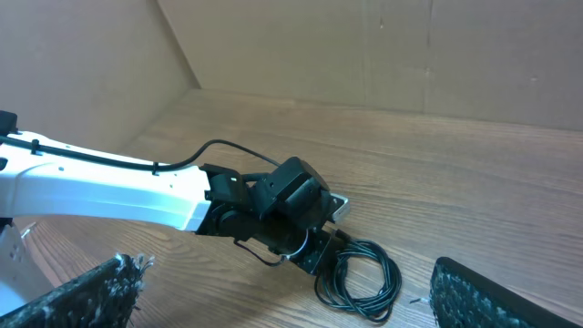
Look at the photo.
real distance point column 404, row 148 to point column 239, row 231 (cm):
46
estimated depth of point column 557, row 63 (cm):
53
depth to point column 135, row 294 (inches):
4
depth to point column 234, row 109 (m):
0.99
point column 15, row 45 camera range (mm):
742
